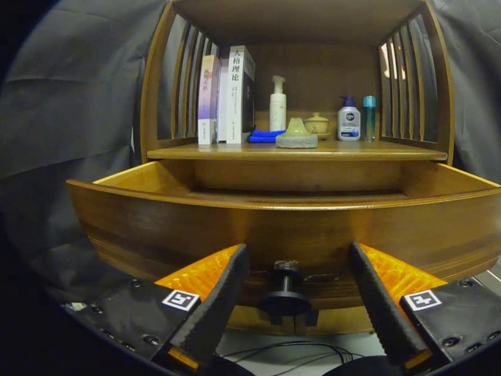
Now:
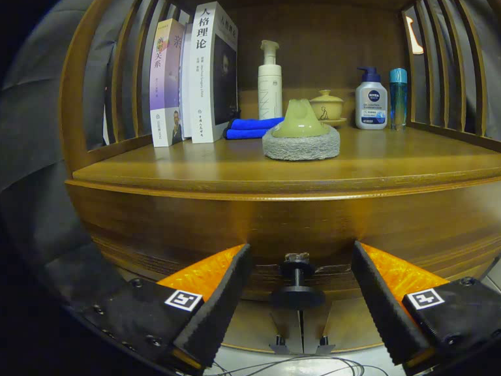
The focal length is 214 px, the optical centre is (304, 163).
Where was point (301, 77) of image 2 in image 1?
[300, 102]
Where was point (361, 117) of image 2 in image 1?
[340, 132]
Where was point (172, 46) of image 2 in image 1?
[214, 76]
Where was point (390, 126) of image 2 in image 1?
[362, 139]
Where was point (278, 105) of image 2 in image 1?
[283, 122]
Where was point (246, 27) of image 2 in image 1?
[261, 62]
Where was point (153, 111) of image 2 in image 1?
[200, 120]
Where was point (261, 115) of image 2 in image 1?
[271, 129]
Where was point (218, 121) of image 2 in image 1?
[244, 130]
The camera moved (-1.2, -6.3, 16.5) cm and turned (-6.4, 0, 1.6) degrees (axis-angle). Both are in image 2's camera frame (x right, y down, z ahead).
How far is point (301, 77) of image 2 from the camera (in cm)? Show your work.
Match in image 1: (300, 102)
Lens distortion: too large to triangulate
Estimated depth: about 43.5 cm
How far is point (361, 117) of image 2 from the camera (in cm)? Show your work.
Match in image 1: (340, 132)
Lens distortion: too large to triangulate
Estimated depth: about 38.1 cm
